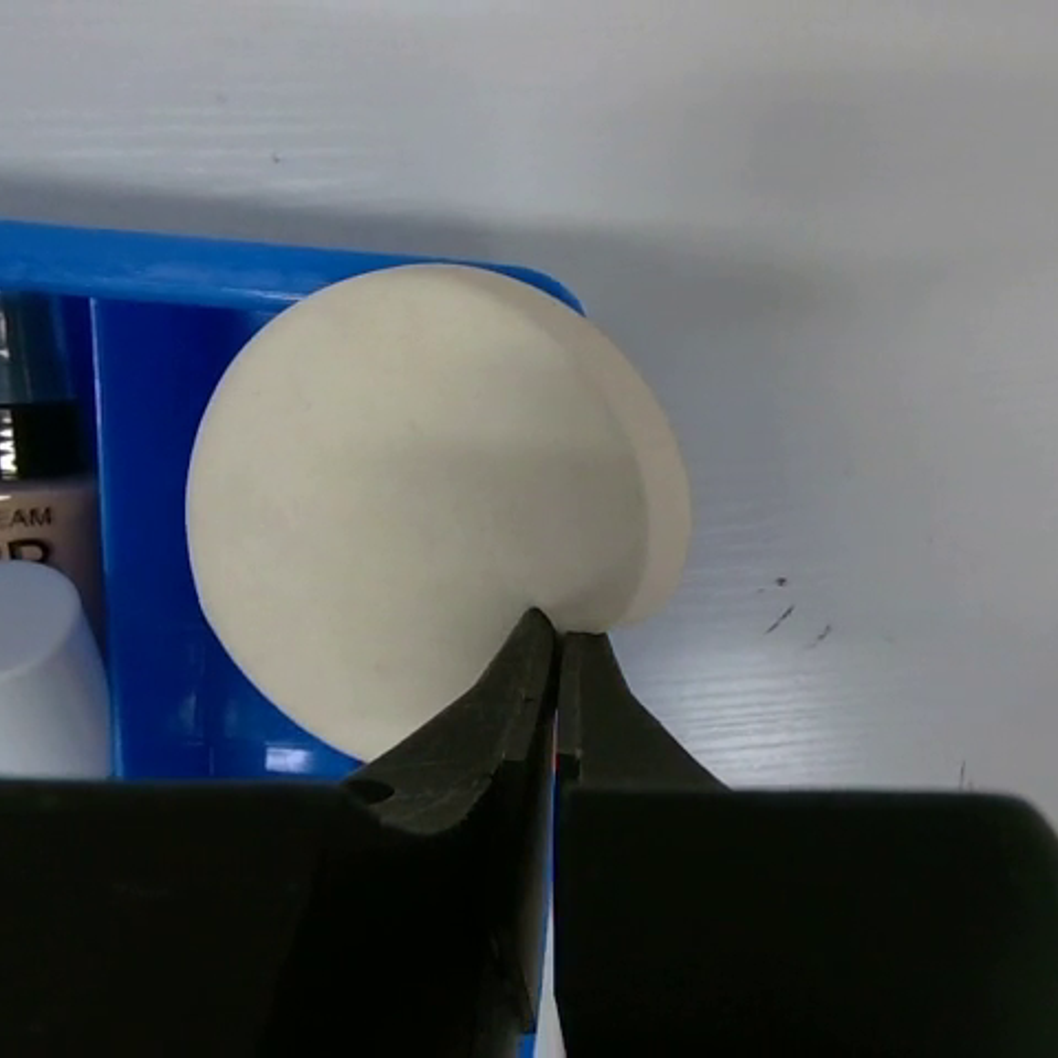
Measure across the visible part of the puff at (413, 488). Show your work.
Actual span: about 8.3 cm
Edge pixels: (202, 599), (638, 372)
Span in pixels = sqrt((638 - 202)^2 + (599 - 372)^2) = 492 px
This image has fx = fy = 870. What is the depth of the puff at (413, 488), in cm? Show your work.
Depth = focal length * actual span / span in pixels = 870 * 8.3 / 492 = 14.7 cm
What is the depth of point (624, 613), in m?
0.138
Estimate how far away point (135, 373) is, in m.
0.187
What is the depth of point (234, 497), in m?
0.141
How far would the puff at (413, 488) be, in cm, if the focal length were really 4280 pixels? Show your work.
Depth = focal length * actual span / span in pixels = 4280 * 8.3 / 492 = 72.2 cm
